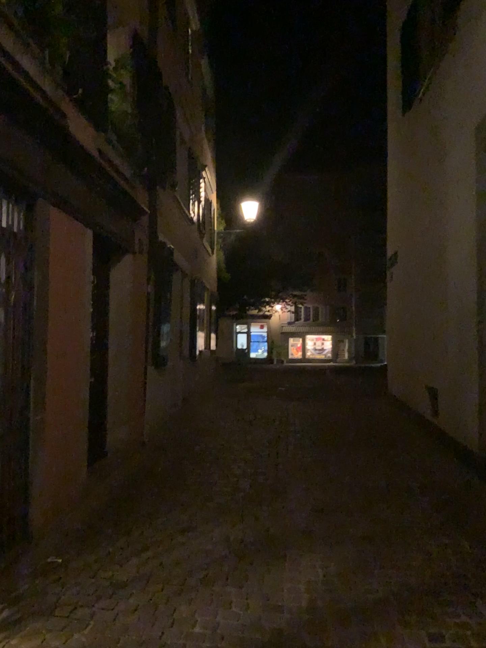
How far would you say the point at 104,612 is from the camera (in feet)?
8.41

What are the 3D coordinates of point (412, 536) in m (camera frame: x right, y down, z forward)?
(1.09, 1.40, 3.44)

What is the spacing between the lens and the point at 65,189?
3.72m

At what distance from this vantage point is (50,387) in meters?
3.56

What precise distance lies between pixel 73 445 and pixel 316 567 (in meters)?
1.89

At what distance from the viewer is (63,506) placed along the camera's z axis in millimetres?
3697

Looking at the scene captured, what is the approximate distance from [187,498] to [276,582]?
1.40 meters

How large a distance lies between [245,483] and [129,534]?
1.34 m

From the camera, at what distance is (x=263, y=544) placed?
3.36m

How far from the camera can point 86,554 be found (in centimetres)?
314

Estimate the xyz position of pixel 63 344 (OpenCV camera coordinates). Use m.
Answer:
(-1.22, 0.19, 3.69)

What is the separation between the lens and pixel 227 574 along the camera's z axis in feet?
9.72

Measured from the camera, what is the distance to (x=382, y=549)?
3.26 m

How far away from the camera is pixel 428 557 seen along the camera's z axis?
3.15 meters

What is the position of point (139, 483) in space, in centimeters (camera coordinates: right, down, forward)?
(-85, 138, 448)
